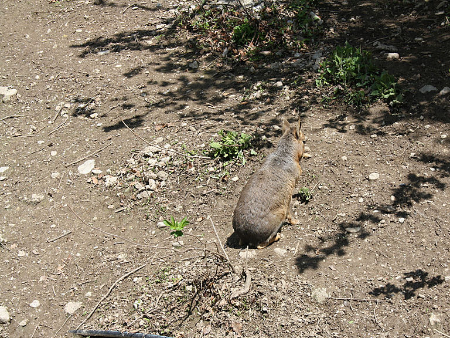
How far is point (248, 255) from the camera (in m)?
4.785
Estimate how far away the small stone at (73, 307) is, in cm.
458.6
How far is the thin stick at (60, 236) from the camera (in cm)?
539.6
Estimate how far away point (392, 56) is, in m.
6.945
